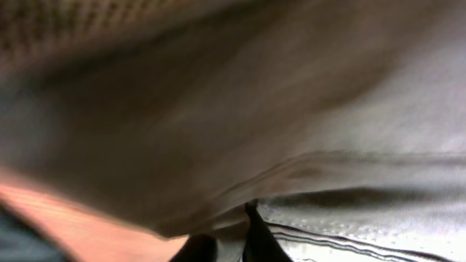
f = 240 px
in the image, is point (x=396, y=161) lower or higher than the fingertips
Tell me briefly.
Point (x=396, y=161) is higher in the image.
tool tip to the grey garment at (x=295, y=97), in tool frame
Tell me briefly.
Looks like 0.8 inches right, 1.9 inches up and 0.1 inches forward.
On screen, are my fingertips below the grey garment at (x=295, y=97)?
Yes.
